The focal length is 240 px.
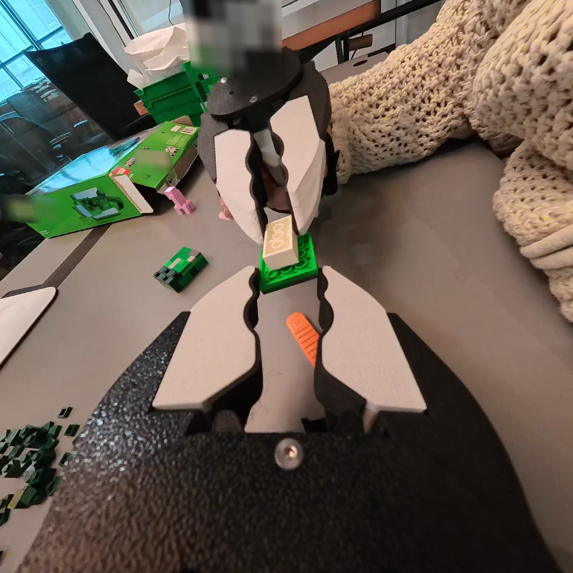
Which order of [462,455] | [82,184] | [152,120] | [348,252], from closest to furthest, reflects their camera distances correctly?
1. [462,455]
2. [348,252]
3. [82,184]
4. [152,120]

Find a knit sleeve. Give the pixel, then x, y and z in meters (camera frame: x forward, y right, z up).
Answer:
[434, 108], at (0.229, 0.141, 0.170)

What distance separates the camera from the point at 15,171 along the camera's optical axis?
249.4 cm

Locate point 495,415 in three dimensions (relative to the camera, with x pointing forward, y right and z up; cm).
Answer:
(12.0, 10.4, -6.5)

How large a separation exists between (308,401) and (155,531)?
0.396 feet

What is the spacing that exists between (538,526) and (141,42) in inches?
31.80

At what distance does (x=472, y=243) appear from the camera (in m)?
0.19

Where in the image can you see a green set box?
[93,192]

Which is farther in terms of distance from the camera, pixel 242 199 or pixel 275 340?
pixel 275 340

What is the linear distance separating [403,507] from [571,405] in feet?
0.45

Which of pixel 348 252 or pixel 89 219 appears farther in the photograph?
pixel 89 219

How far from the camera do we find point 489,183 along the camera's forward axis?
0.721 feet

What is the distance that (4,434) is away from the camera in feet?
0.67

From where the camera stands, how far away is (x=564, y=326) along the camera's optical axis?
13.5 centimetres

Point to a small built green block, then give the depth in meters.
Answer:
(183,269), 0.253 meters

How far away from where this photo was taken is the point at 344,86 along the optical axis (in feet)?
0.79

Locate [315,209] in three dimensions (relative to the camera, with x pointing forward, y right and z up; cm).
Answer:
(13.5, 1.6, 4.3)

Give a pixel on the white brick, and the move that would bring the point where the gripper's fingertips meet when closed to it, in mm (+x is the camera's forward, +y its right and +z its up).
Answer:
(280, 245), offset (-22, -3, 12)

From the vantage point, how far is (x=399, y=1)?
8.369 feet

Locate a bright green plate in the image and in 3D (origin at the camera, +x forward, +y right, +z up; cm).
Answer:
[291,272], at (12.3, 0.3, 0.7)

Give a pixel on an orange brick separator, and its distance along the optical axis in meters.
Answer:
[302, 337], 0.174 meters

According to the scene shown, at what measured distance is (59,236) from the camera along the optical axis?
489 millimetres

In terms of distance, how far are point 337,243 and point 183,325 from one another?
178 mm
